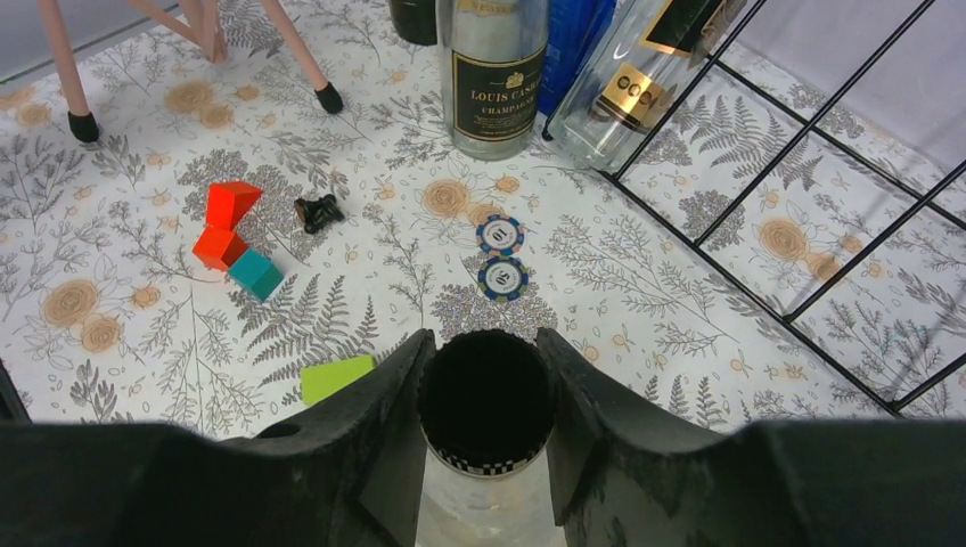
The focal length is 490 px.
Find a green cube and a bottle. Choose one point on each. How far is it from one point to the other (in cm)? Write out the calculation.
Green cube: pixel (327, 376), depth: about 34.1 cm
Bottle: pixel (491, 29), depth: about 32.6 cm
Difference across the image: about 26.0 cm
Depth difference = 34.1 - 32.6 = 1.5 cm
Distance = sqrt(difference across the image^2 + depth difference^2) = sqrt(26.0^2 + 1.5^2) = 26.0 cm
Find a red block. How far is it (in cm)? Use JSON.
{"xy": [232, 196], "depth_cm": 39.6}
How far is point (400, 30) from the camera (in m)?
0.507
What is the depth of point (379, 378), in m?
0.102
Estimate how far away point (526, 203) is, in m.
0.427
